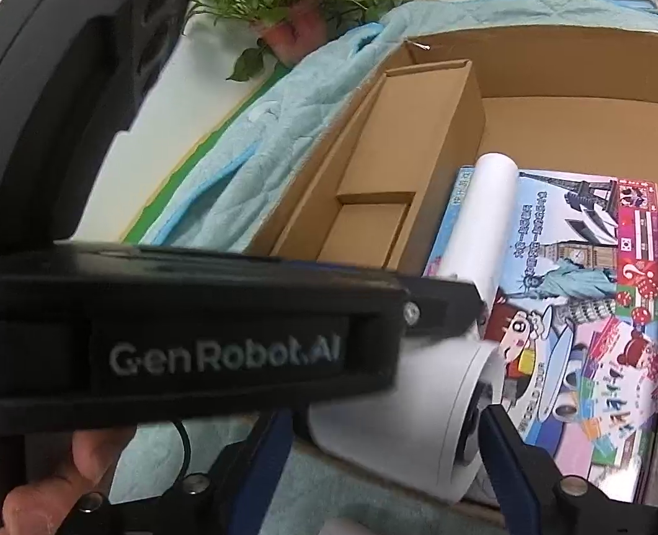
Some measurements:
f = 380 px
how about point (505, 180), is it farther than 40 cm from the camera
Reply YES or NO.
NO

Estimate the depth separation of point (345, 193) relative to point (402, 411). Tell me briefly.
It's 15.8 cm deeper.

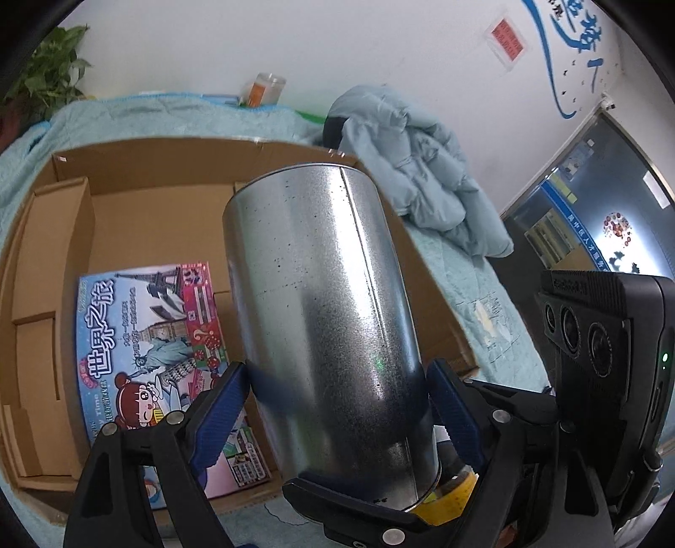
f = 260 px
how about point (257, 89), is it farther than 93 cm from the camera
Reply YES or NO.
NO

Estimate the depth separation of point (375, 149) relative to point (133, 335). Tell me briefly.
It's 25.1 cm deeper.

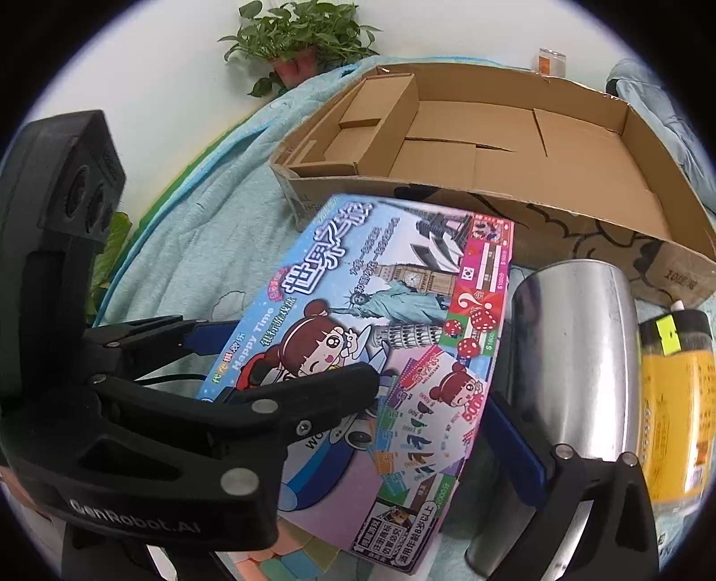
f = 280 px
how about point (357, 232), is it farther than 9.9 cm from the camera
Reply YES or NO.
YES

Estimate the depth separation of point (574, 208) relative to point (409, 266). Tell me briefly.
It's 5.5 cm deeper.

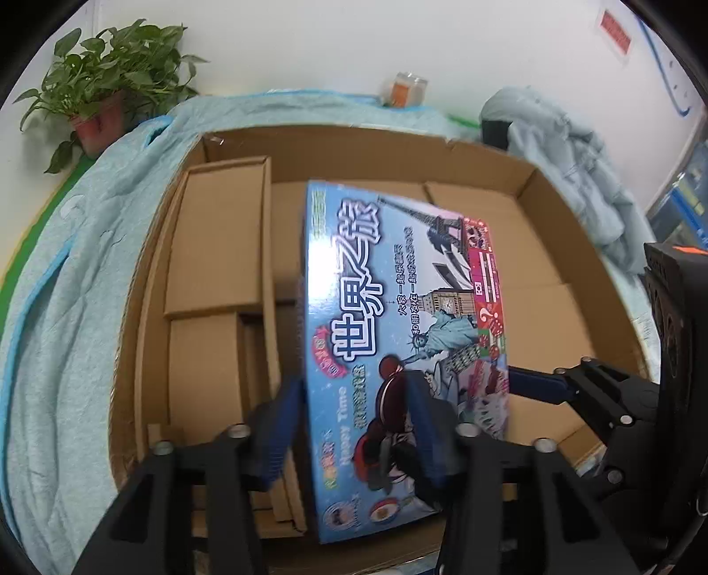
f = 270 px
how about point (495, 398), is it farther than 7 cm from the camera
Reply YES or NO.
YES

